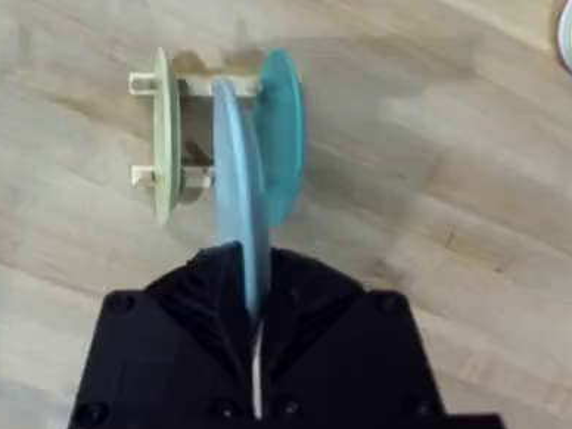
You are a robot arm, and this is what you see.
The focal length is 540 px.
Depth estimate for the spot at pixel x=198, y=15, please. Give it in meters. 0.40 m
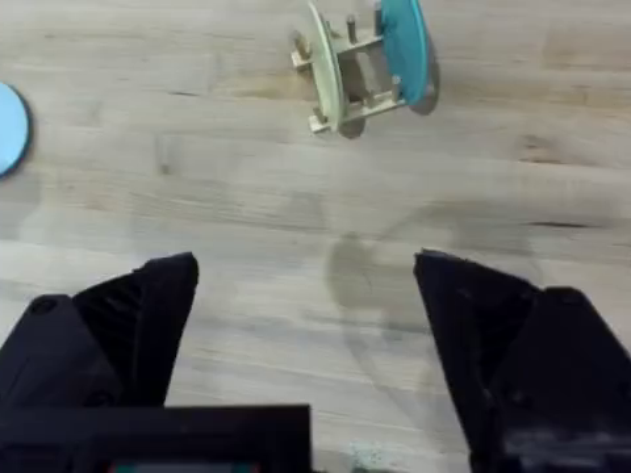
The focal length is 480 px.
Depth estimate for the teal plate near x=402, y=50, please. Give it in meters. 0.42 m
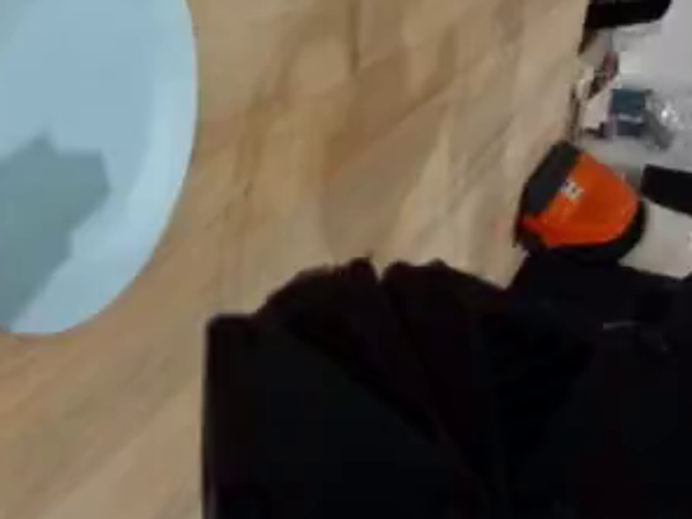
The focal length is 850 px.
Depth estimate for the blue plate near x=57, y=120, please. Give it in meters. 0.22 m
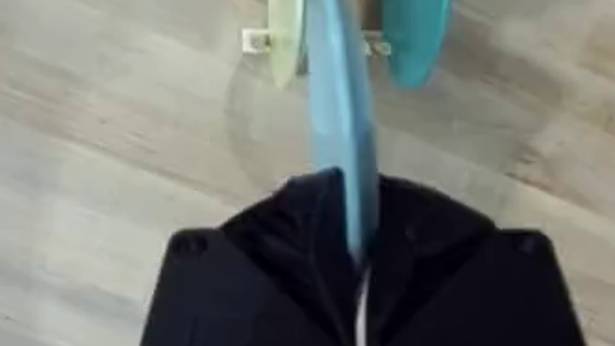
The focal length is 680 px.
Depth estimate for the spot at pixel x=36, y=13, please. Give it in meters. 0.45 m
